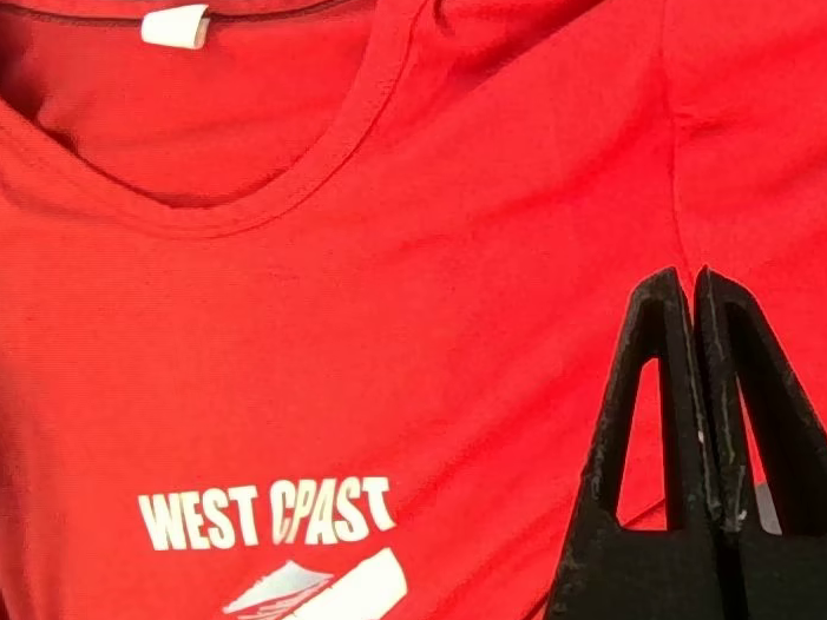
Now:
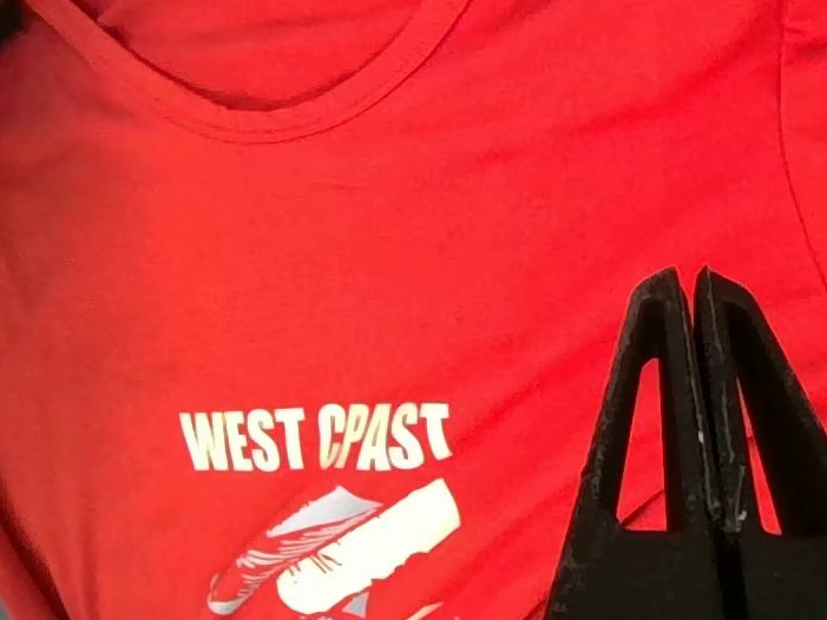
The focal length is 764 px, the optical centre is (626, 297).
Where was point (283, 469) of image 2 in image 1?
[238, 546]
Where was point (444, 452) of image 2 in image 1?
[386, 523]
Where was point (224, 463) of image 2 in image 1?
[182, 542]
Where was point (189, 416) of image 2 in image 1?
[147, 498]
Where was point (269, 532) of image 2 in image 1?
[226, 608]
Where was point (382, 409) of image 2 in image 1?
[328, 484]
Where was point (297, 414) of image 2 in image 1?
[250, 491]
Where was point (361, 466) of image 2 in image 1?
[310, 540]
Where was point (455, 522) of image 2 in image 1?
[403, 590]
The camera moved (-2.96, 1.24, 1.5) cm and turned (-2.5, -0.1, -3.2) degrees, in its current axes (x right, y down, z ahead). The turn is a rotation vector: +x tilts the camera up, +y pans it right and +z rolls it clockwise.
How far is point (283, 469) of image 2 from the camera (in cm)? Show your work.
In image 1: (238, 546)
Lens distortion: small
Corrected for the turn = (238, 546) rotated by (2.5, 0.1, 3.2) degrees = (232, 488)
Shift in x = 232 − 283 = -51 px
Pixels from centre = 232 − 626 = -394 px
Depth = (focal length × move right − pixels from centre × move ahead) ÷ shift = (764 × (-2.96) − (-394) × 1.5) ÷ (-51) = (-2261.44 − (-591)) ÷ (-51) = -1670.44 ÷ (-51) = 32.8 cm
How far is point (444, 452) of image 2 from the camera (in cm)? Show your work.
In image 1: (386, 523)
Lens distortion: small
Corrected for the turn = (386, 523) rotated by (2.5, 0.1, 3.2) degrees = (379, 474)
Shift in x = 379 − 444 = -65 px
Pixels from centre = 379 − 626 = -247 px
Depth = (focal length × move right − pixels from centre × move ahead) ÷ shift = (764 × (-2.96) − (-247) × 1.5) ÷ (-65) = (-2261.44 − (-370.5)) ÷ (-65) = -1890.94 ÷ (-65) = 29.1 cm
